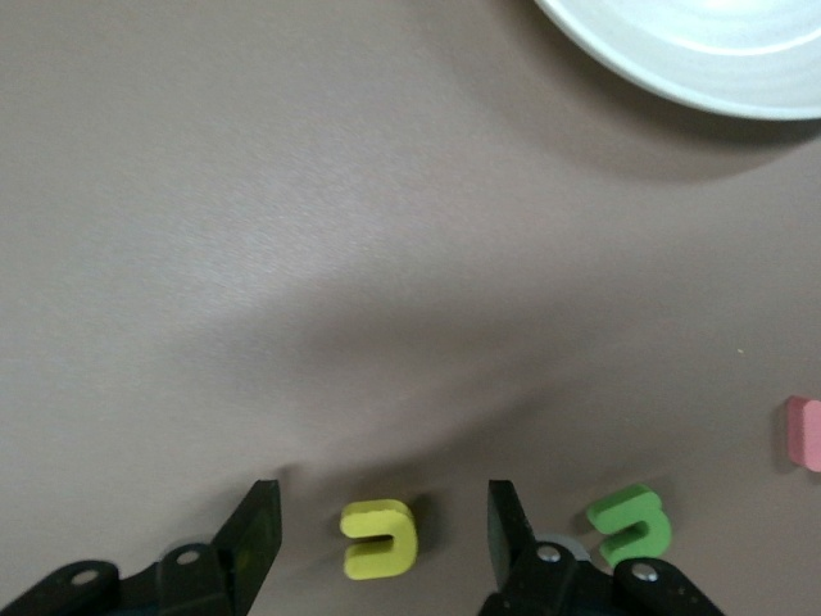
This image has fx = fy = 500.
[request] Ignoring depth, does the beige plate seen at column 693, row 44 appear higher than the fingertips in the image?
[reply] Yes.
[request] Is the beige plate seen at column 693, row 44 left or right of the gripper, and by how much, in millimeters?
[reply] Seen from the wrist camera, the beige plate seen at column 693, row 44 is offset from the fingertips by 102 mm right.
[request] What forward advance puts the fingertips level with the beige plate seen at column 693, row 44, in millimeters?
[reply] Along the tool axis, the beige plate seen at column 693, row 44 sits beyond the tool tip by 11 mm.
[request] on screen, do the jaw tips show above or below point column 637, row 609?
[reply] The jaw tips appear above point column 637, row 609 in the picture.
